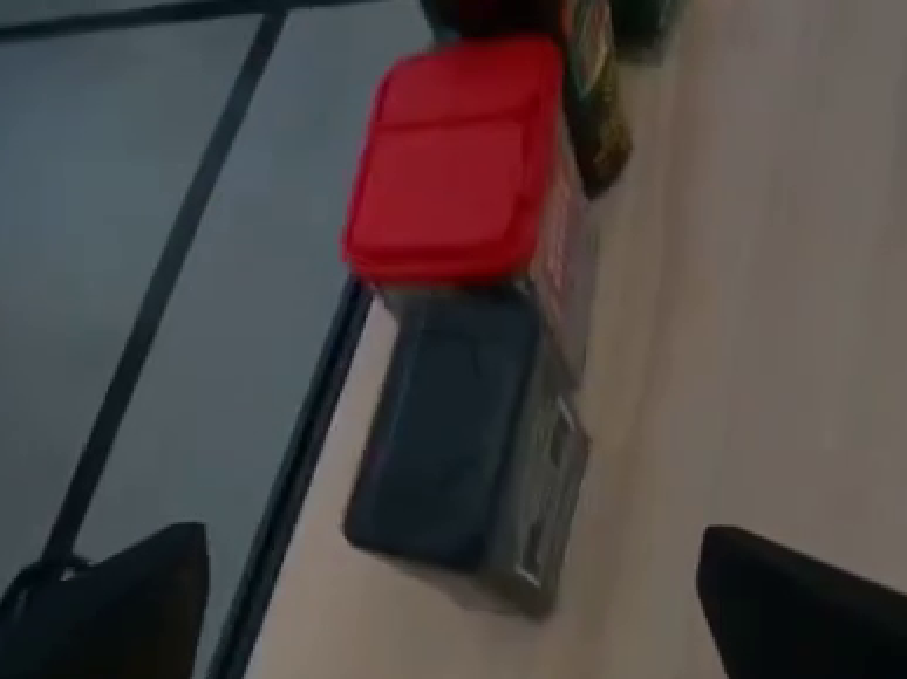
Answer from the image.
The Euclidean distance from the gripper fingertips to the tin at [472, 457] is 4.4cm.
